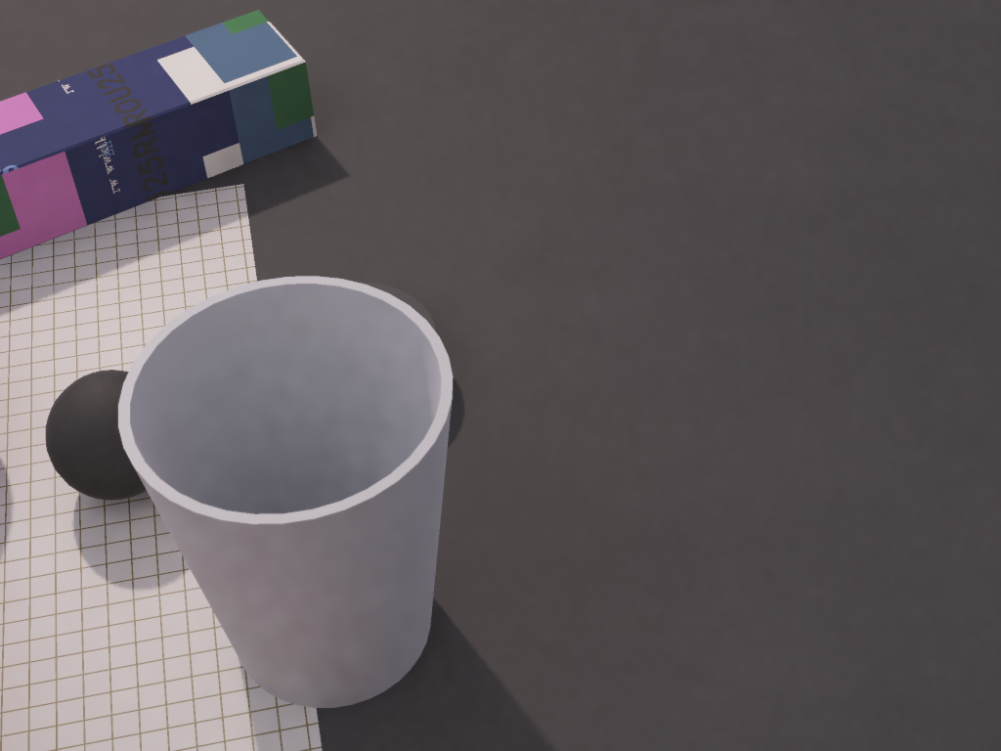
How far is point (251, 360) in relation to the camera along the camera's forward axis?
17.53 inches

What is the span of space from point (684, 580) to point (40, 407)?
0.235m

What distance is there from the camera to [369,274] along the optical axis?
1.937ft

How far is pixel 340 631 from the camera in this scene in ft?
1.392

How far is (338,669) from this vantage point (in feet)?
1.451

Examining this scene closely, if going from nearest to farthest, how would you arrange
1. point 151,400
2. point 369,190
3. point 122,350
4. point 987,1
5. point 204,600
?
point 151,400
point 204,600
point 122,350
point 369,190
point 987,1

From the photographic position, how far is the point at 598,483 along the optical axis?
51.7 cm

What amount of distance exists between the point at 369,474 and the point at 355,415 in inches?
0.93

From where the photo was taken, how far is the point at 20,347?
1.869ft

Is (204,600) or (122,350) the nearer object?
(204,600)

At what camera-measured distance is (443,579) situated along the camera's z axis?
0.493m

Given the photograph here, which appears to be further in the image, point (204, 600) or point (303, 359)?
point (204, 600)

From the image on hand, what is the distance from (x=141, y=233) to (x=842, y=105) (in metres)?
0.293

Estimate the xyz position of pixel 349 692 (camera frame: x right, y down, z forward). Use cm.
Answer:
(-4.4, 9.3, 45.6)

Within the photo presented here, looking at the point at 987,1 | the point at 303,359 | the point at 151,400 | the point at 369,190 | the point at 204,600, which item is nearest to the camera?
the point at 151,400

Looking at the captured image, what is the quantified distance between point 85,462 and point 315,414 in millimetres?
82

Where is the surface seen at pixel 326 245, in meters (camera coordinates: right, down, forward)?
(-0.067, -0.050, 0.602)

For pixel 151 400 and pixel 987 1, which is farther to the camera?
pixel 987 1

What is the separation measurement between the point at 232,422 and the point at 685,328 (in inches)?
7.33

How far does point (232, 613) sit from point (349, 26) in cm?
35.6

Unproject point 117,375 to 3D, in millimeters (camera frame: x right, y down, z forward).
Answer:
(-124, 0, 502)

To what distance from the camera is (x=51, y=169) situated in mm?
589

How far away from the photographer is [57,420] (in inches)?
19.48
